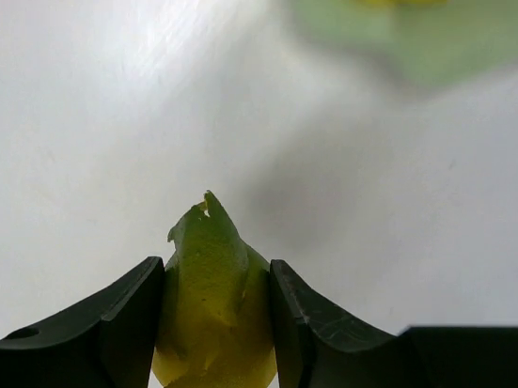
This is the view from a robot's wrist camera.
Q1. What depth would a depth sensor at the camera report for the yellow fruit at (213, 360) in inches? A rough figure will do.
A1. 5 inches.

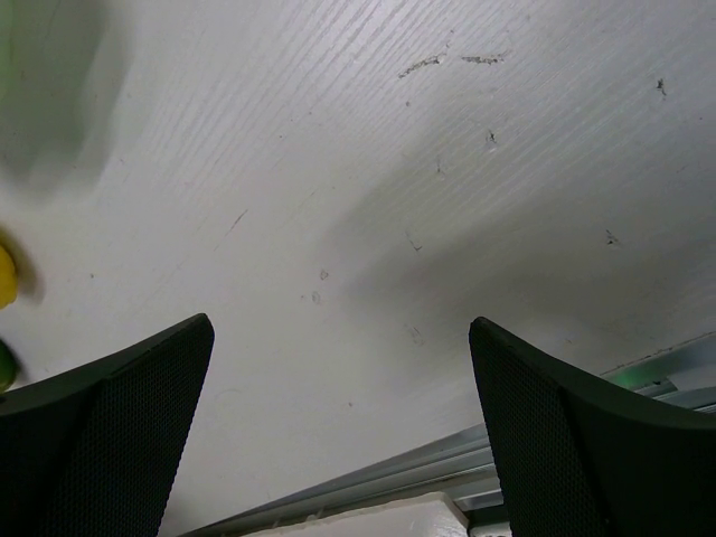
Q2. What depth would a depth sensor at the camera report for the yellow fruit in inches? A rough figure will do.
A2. 12 inches.

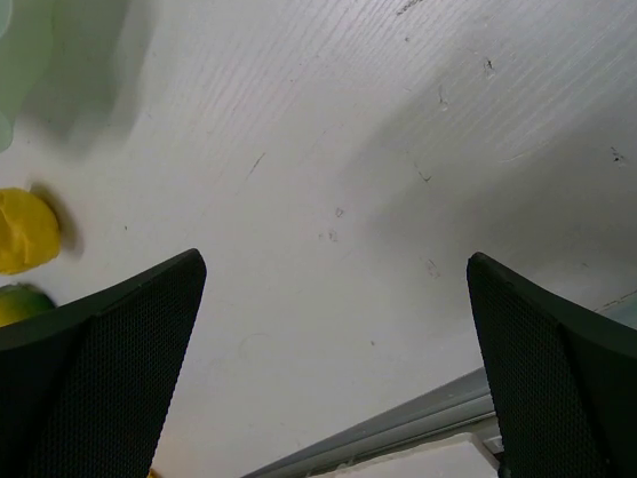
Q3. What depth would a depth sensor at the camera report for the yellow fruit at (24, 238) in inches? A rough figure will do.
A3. 13 inches.

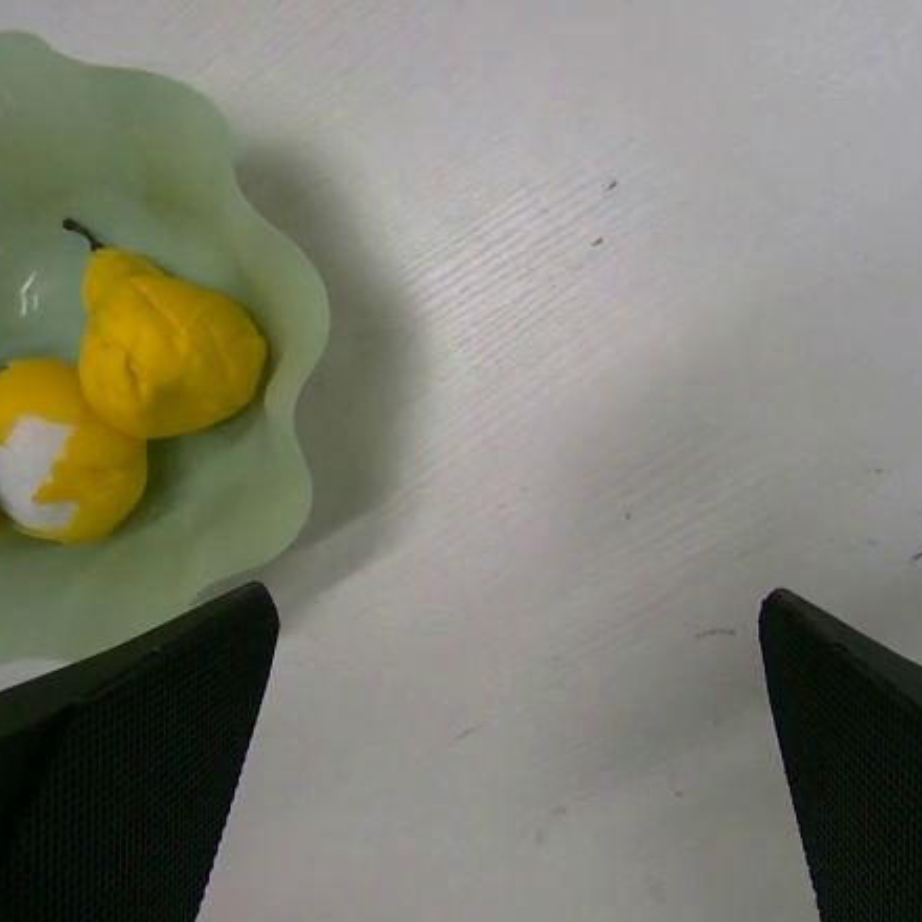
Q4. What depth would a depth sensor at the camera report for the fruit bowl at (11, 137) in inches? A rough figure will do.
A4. 12 inches.

